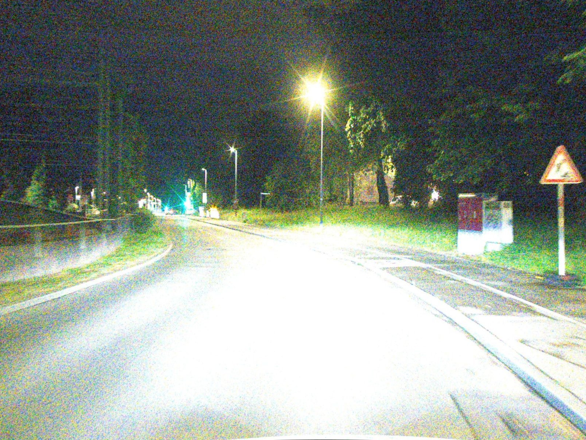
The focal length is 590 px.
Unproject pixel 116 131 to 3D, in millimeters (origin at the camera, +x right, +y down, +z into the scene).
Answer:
(-6879, -3276, 23436)

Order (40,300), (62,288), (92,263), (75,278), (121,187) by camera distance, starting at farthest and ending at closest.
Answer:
(121,187) → (92,263) → (75,278) → (62,288) → (40,300)

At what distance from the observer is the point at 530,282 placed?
11.8m

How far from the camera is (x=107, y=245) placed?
1628cm

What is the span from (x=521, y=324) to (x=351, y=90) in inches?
1160

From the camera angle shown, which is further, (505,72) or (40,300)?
(505,72)

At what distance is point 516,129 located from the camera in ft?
57.5

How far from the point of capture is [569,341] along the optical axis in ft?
20.9

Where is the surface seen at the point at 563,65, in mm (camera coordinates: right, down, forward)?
(6786, -3698, 14544)

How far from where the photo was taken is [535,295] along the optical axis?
32.6 feet

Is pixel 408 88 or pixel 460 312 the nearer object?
pixel 460 312

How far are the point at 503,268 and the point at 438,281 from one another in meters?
3.36

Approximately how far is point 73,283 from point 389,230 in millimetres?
18680

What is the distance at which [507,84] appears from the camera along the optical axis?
53.6 ft

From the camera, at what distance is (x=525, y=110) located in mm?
17566

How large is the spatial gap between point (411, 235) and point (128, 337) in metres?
18.9

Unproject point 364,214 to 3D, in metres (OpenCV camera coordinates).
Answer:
(4.36, -0.30, 36.03)

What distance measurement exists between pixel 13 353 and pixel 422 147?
25431 millimetres

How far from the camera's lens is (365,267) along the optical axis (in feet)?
51.3

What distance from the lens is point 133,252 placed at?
1621 cm

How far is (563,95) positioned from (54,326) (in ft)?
42.1

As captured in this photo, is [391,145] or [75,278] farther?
[391,145]

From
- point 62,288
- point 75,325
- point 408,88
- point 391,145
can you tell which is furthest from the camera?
point 391,145
